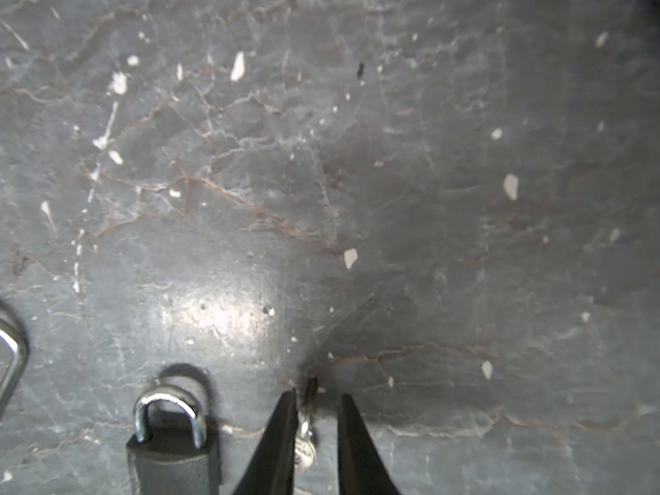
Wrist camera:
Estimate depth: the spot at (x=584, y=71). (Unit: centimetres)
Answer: Close to 7.7 cm.
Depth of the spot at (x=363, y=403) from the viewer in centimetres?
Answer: It's 10.2 cm away.
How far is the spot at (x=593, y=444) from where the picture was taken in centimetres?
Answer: It's 10.2 cm away.
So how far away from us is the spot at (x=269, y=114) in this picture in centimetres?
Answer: Roughly 8.1 cm.
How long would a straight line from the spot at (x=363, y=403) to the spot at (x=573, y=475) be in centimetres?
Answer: Just about 8.1 cm.
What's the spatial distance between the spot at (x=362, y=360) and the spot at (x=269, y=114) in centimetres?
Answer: About 8.1 cm.
